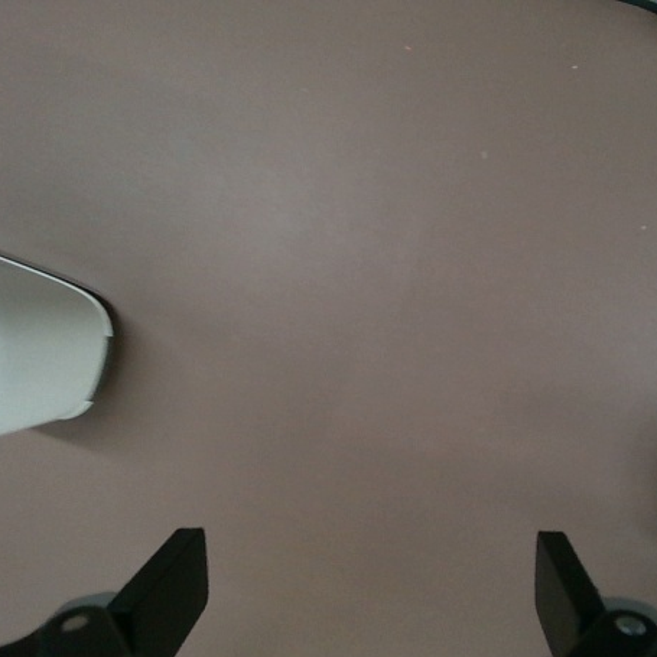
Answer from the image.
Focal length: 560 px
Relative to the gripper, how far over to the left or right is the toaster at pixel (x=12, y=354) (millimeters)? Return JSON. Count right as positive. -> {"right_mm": -297}
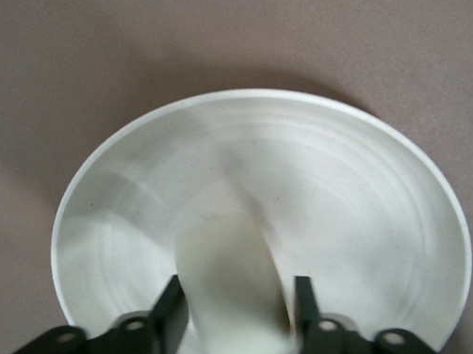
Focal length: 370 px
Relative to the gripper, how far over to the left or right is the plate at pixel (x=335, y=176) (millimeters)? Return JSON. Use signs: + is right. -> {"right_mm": 43}
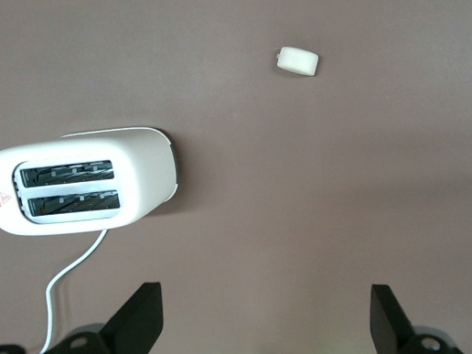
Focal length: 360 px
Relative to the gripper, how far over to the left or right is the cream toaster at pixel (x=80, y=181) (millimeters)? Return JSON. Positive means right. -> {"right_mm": -289}
